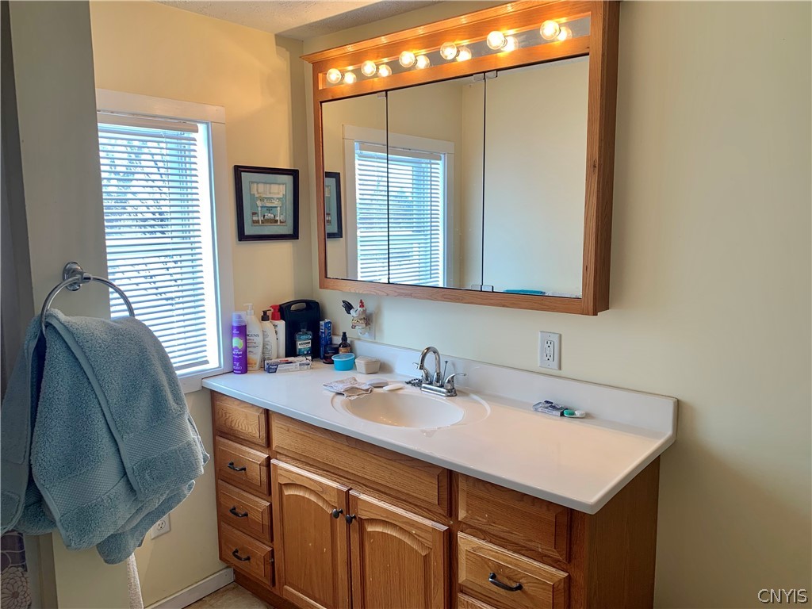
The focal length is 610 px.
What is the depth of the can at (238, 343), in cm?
231.7
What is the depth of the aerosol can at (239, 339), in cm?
231.7
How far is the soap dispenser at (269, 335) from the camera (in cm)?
241.2
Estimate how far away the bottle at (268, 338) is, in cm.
241.2
